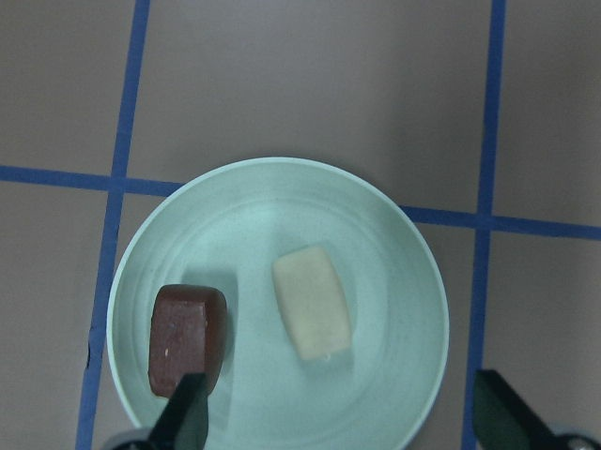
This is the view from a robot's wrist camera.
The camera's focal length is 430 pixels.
With the gripper as reference, the plate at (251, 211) sits to the left.
Looking down the gripper's axis, the fingertips are behind the plate by 12cm.
For the jaws to point directly at the plate, the camera frame direction is up.
